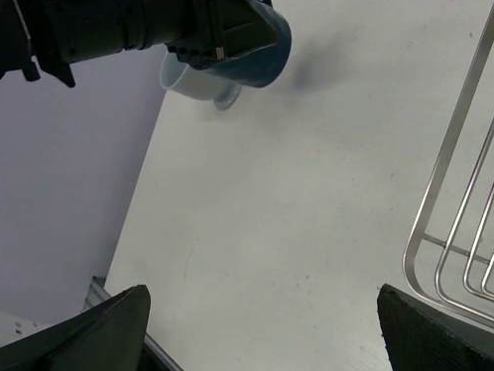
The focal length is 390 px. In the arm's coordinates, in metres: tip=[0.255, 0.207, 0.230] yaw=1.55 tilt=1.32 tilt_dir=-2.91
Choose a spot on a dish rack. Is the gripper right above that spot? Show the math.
Dish rack: at (489, 258)
Where the gripper would land: (467, 325)
Gap right in the picture: about 0.024 m
Gap up in the picture: about 0.048 m
Picture right, in the arm's axes = (cos(yaw), sin(yaw)) = (cos(1.55), sin(1.55)) = (0.021, 1.000)
Picture up, in the arm's axes = (-sin(yaw), cos(yaw)) = (-1.000, 0.021)
Move = gap right * picture right + gap up * picture up = 0.024 * (0.021, 1.000) + 0.048 * (-1.000, 0.021) = (-0.047, 0.025) m
Target = tip + move = (0.255, 0.207) + (-0.047, 0.025) = (0.208, 0.232) m
Distance to move = sqrt((-0.047)^2 + 0.025^2) = 0.053 m
Lined up (within 0.02 m)? 0.053 >= 0.02, so no
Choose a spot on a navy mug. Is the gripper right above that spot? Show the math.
Navy mug: at (258, 67)
Where the gripper would land: (467, 325)
Gap right in the picture: about -0.129 m
Gap up in the picture: about 0.265 m
Picture right, in the arm's axes = (cos(yaw), sin(yaw)) = (cos(1.55), sin(1.55)) = (0.021, 1.000)
Picture up, in the arm's axes = (-sin(yaw), cos(yaw)) = (-1.000, 0.021)
Move = gap right * picture right + gap up * picture up = -0.129 * (0.021, 1.000) + 0.265 * (-1.000, 0.021) = (-0.268, -0.123) m
Target = tip + move = (0.255, 0.207) + (-0.268, -0.123) = (-0.013, 0.084) m
Distance to move = sqrt((-0.268)^2 + (-0.123)^2) = 0.295 m
Lined up (within 0.02 m)? 0.295 >= 0.02, so no
